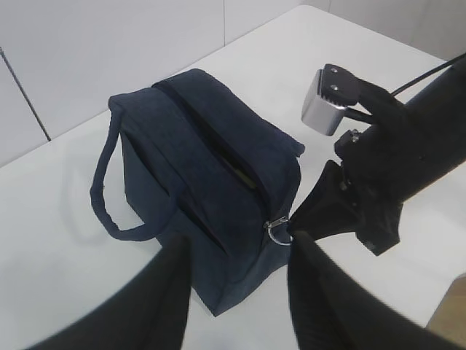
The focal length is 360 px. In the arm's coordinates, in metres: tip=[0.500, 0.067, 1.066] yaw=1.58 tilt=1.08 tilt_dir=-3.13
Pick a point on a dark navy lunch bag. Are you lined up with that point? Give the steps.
Dark navy lunch bag: at (182, 168)
Spot straight below the gripper: below the image
Offset right in the image ≈ -0.046 m
Offset up in the image ≈ 0.139 m
Image right, in the arm's axes = (cos(yaw), sin(yaw)) = (cos(1.58), sin(1.58)) = (-0.009, 1.000)
Image up, in the arm's axes = (-sin(yaw), cos(yaw)) = (-1.000, -0.009)
Move = offset right × image right + offset up × image up = -0.046 × (-0.009, 1.000) + 0.139 × (-1.000, -0.009) = (-0.139, -0.047) m
Target = tip + move = (0.500, 0.067) + (-0.139, -0.047) = (0.361, 0.020) m
Distance to move = √((-0.139)² + (-0.047)²) = 0.147 m
Lined up (within 0.02 m)? 0.147 ≥ 0.02, so no
